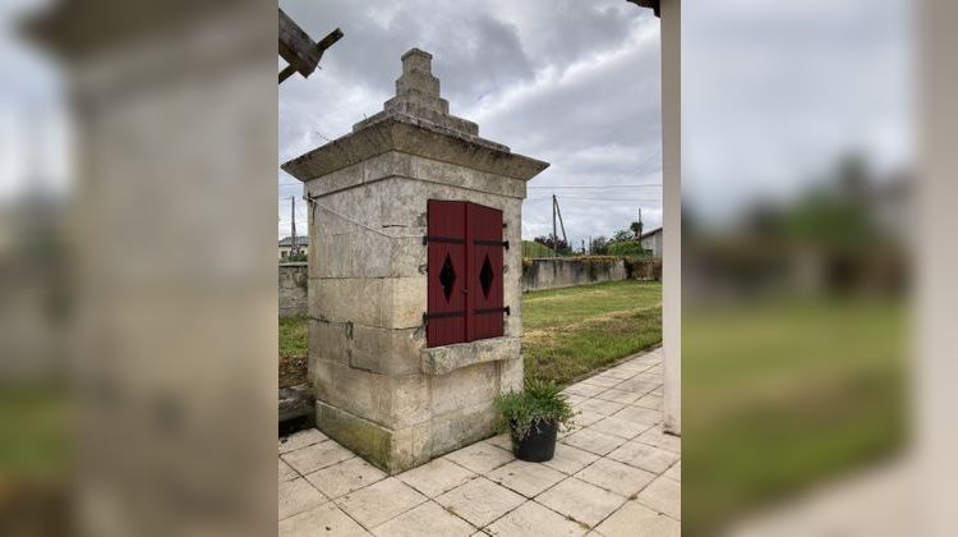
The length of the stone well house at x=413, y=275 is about 9.1 feet.
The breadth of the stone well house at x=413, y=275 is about 4.6 feet.
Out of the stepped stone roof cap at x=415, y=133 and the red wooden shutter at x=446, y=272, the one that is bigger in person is the stepped stone roof cap.
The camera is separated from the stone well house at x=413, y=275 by 11.7 feet.
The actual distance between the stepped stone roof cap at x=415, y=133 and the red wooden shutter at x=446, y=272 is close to 3.1 feet.
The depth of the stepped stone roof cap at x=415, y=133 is 11.3 feet.
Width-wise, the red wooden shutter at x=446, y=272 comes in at 0.8 feet.
